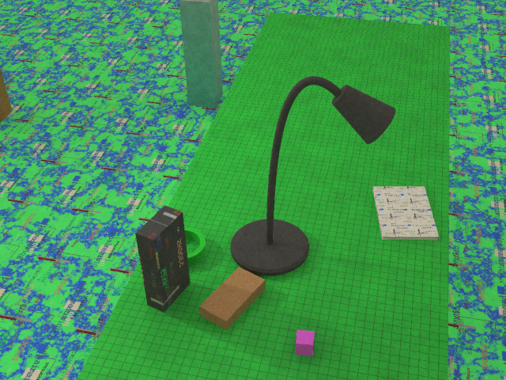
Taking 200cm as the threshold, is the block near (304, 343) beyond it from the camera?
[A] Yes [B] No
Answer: [B] No
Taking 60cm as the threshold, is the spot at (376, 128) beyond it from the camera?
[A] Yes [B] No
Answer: [A] Yes
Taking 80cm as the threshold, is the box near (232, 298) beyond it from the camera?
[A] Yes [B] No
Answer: [A] Yes
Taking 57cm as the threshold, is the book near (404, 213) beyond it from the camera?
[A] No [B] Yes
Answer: [B] Yes
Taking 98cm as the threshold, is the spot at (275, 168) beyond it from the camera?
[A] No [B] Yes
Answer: [B] Yes
